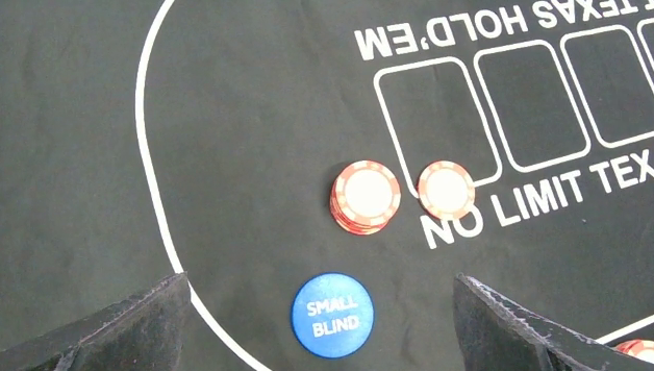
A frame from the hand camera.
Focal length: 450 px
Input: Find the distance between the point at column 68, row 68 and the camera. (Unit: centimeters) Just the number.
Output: 27.3
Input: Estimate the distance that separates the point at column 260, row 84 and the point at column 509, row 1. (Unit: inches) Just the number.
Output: 8.1
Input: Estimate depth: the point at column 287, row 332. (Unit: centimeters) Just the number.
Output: 25.4
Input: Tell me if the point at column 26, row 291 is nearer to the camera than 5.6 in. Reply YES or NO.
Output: NO
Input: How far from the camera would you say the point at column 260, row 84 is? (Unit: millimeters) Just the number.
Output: 291
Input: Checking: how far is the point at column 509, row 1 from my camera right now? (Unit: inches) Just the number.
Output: 13.6
